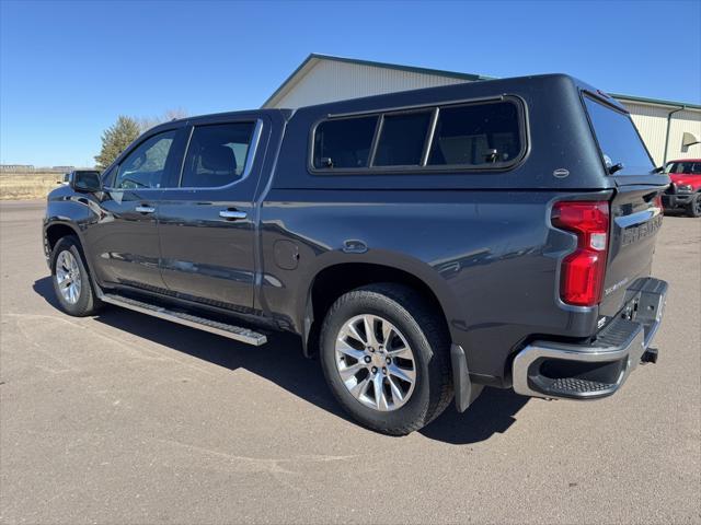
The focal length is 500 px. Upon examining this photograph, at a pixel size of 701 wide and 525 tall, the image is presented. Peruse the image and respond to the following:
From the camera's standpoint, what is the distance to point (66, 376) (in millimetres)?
4016

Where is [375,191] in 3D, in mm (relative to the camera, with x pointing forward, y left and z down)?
(2971, -146, -418)

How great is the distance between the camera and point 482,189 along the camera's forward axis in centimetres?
257

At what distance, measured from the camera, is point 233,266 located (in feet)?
12.3

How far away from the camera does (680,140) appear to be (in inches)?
1051

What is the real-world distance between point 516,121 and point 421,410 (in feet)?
5.50

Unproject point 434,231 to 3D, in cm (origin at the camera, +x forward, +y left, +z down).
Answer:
(270, -45, -17)

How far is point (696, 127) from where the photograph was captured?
88.9 feet

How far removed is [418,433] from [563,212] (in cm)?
164

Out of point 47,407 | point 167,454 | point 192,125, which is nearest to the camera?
point 167,454

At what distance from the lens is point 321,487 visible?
2.62m

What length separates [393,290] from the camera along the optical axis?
2.99 meters

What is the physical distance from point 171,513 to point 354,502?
0.89 m

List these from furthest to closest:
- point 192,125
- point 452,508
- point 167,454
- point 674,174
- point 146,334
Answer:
1. point 674,174
2. point 146,334
3. point 192,125
4. point 167,454
5. point 452,508

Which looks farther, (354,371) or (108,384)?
(108,384)

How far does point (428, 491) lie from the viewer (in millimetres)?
2572

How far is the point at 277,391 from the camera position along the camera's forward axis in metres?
3.76

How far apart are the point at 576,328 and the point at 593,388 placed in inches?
13.4

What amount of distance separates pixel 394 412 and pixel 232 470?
0.98 metres

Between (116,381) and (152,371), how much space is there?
0.92 ft

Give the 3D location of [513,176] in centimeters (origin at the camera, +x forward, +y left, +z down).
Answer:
(249, -81, -43)

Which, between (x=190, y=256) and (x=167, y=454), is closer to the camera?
(x=167, y=454)

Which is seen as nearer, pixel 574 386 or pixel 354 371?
pixel 574 386
